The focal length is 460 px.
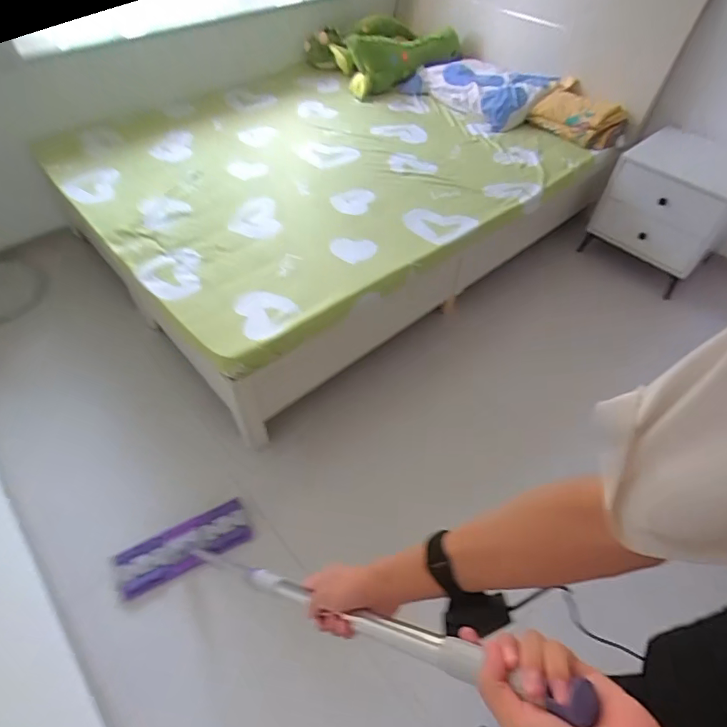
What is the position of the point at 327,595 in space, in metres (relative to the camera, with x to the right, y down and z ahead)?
(-0.041, 0.265, 0.527)

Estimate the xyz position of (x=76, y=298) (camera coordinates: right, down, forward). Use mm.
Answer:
(-1135, -256, 1823)

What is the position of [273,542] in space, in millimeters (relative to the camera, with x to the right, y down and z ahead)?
(-269, 533, 1371)

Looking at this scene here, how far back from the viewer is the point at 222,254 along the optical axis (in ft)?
4.330

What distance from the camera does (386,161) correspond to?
1.596 meters

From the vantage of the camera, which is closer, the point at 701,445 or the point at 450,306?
the point at 701,445

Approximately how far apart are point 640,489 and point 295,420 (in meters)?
1.252

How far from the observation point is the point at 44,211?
1626 millimetres

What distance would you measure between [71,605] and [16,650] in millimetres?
128

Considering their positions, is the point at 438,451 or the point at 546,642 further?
the point at 438,451

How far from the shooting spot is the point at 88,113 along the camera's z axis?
1553 mm

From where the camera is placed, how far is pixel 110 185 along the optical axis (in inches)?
57.31

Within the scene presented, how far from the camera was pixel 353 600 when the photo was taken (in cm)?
50.6

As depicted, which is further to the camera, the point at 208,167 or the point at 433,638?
the point at 208,167

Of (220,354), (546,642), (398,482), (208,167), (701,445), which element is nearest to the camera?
(701,445)

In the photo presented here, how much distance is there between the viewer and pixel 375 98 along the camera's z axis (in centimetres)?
171.7

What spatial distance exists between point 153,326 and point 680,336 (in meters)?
2.014

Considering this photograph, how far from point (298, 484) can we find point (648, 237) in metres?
1.540

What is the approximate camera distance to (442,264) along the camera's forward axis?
4.727 feet

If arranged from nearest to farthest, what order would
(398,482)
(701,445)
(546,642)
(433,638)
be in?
1. (701,445)
2. (546,642)
3. (433,638)
4. (398,482)

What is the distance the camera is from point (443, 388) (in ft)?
5.763

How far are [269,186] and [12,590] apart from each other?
4.220 ft

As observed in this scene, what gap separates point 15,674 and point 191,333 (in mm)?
832
